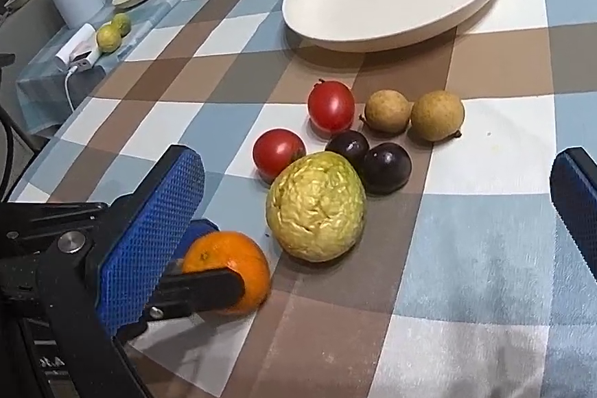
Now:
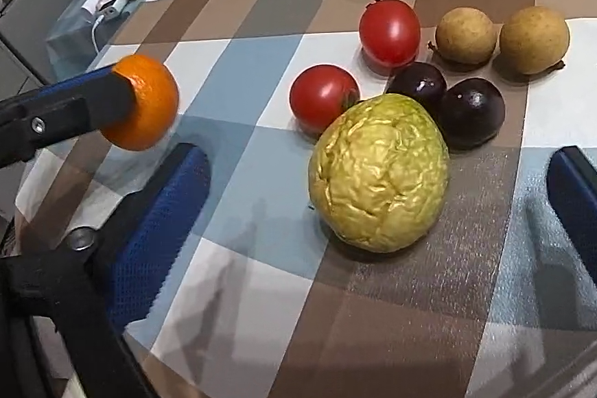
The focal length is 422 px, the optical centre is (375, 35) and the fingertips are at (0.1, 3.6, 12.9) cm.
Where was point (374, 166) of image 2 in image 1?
[311, 197]
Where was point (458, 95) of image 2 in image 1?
[374, 154]
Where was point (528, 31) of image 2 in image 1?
[430, 109]
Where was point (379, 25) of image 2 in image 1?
[322, 100]
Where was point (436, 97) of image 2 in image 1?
[360, 156]
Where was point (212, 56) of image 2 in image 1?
[187, 116]
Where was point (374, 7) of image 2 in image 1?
[319, 87]
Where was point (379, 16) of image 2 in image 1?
[323, 93]
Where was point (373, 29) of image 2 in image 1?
[318, 104]
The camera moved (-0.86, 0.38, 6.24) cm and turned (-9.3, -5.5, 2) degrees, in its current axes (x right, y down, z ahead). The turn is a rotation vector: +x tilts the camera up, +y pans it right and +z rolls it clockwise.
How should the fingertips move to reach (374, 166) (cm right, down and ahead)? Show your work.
Same point in image 1: (311, 197)
Lens distortion: too large to triangulate
Estimated depth ≈ 11.7 cm
Right of the camera ≈ 0.0 cm
Down from the camera ≈ 3.8 cm
Offset = (right, down, depth) - fingertips = (0.0, 3.8, 11.7) - (0.1, 3.6, 12.9) = (-0.1, 0.2, -1.2) cm
Between the fingers? yes
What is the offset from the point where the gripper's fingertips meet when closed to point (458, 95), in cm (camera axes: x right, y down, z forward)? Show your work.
Same point in image 1: (374, 154)
Lens distortion: small
Without the rotation = (374, 154) rotated by (9.3, 5.5, -2) degrees = (417, 82)
Shift in x = 417 - 458 = -41 px
Pixels from centre = 417 - 375 = 42 px
Depth = (focal length · move right - pixels from centre · move ahead) / shift = (422 · (-0.86) - 42 · 6.24) / (-41) = (-362.92 - 262.08) / (-41) = -625 / (-41) = 15.2 cm
Right of the camera = (x - centre x) · depth / focal length = (458 - 375) · 15.2 / 422 = 3.0 cm
Down from the camera = (y - centre y) · depth / focal length = (95 - 35) · 15.2 / 422 = 2.2 cm
Offset = (right, down, depth) - fingertips = (3.0, 2.2, 15.2) - (0.1, 3.6, 12.9) = (2.9, -1.4, 2.3) cm
Between the fingers? no
